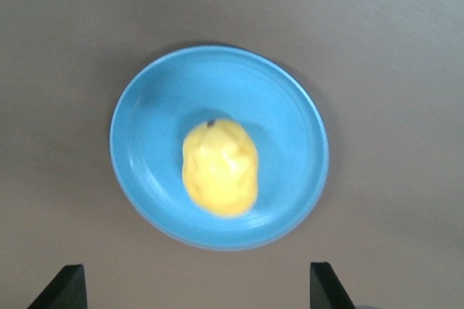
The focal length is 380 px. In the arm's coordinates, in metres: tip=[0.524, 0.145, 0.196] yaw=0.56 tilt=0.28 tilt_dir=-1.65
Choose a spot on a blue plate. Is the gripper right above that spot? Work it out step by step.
Blue plate: at (193, 86)
Spot straight below the gripper: (240, 142)
Gap right in the picture ≈ -0.045 m
Gap up in the picture ≈ 0.037 m
Picture right, in the arm's axes = (cos(yaw), sin(yaw)) = (cos(0.56), sin(0.56)) = (0.847, 0.531)
Picture up, in the arm's axes = (-sin(yaw), cos(yaw)) = (-0.531, 0.847)
Move = gap right × picture right + gap up × picture up = -0.045 × (0.847, 0.531) + 0.037 × (-0.531, 0.847) = (-0.058, 0.007) m
Goal = tip + move = (0.524, 0.145) + (-0.058, 0.007) = (0.466, 0.152) m
Length of the move = √((-0.058)² + 0.007²) = 0.058 m
Lined up (within 0.02 m)? 0.058 ≥ 0.02, so no
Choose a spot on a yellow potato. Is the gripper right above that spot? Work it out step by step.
Yellow potato: at (219, 171)
Spot straight below the gripper: (240, 142)
Gap right in the picture ≈ -0.016 m
Gap up in the picture ≈ -0.022 m
Picture right, in the arm's axes = (cos(yaw), sin(yaw)) = (cos(0.56), sin(0.56)) = (0.847, 0.531)
Picture up, in the arm's axes = (-sin(yaw), cos(yaw)) = (-0.531, 0.847)
Move = gap right × picture right + gap up × picture up = -0.016 × (0.847, 0.531) + (-0.022) × (-0.531, 0.847) = (-0.002, -0.027) m
Goal = tip + move = (0.524, 0.145) + (-0.002, -0.027) = (0.522, 0.118) m
Length of the move = √((-0.002)² + (-0.027)²) = 0.027 m
Lined up (within 0.02 m)? 0.027 ≥ 0.02, so no
